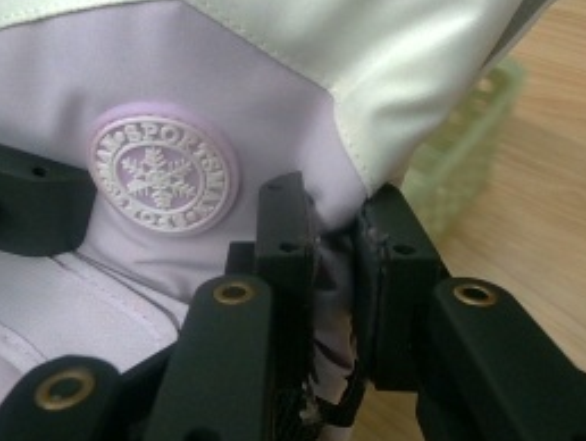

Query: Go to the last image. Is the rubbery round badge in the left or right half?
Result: left
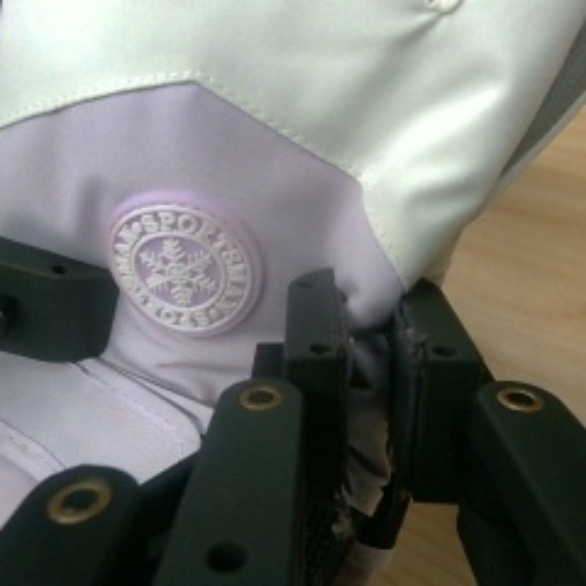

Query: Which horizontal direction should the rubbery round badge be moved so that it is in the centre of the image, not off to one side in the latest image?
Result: right
